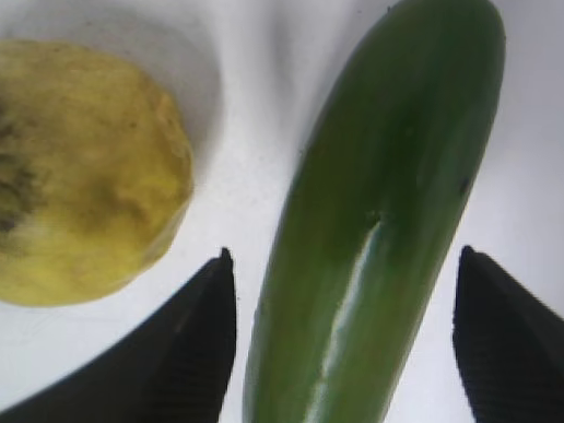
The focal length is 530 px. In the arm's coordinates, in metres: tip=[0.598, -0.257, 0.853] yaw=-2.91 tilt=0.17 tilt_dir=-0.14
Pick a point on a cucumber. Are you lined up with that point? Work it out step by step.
Cucumber: pixel (384, 178)
Spot straight below the gripper: (352, 251)
Error right in the image ≈ 0.008 m
Error up in the image ≈ 0.019 m
Image right, in the arm's axes = (cos(yaw), sin(yaw)) = (cos(-2.91), sin(-2.91)) = (-0.973, -0.230)
Image up, in the arm's axes = (-sin(yaw), cos(yaw)) = (0.230, -0.973)
Move = error right × image right + error up × image up = 0.008 × (-0.973, -0.230) + 0.019 × (0.230, -0.973) = (-0.003, -0.020) m
New position = tip + move = (0.598, -0.257) + (-0.003, -0.020) = (0.595, -0.277) m
Length of the move = √((-0.003)² + (-0.020)²) = 0.02022 m
Lined up (within 0.02 m)? 0.02022 ≥ 0.02, so no
